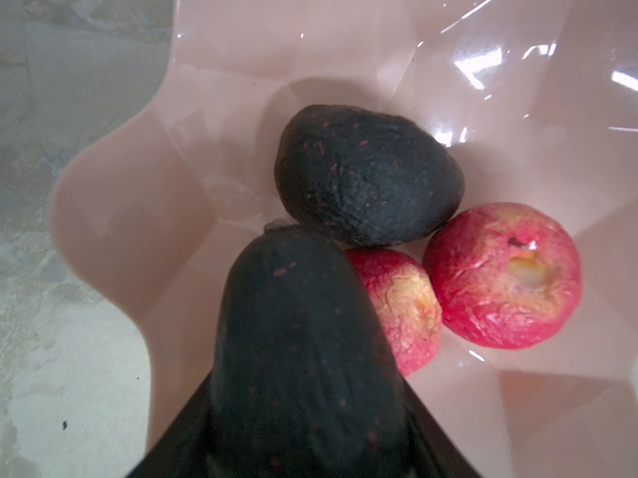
Q: does point x=385, y=126 sit further than 20 cm away from the lens
Answer yes or no.
A: No
Q: Please compare point x=49, y=261 and point x=252, y=28 and say which is nearer to the camera.
A: Point x=252, y=28
Q: distance point x=172, y=381 and point x=319, y=201
(in centimeters)
A: 8.5 cm
Q: how far apart point x=385, y=126 and point x=252, y=28
(in centimeters)
A: 6.3 cm
Q: How far off is point x=153, y=422 from whoever took this picture in centimeters?
A: 9.3 cm
Q: how far away is point x=354, y=244 from the camera in this shot
(in centimeters)
A: 11.5 cm
Q: What's the length of the vector from point x=354, y=244 to point x=49, y=261 in centimeters?
A: 16.0 cm
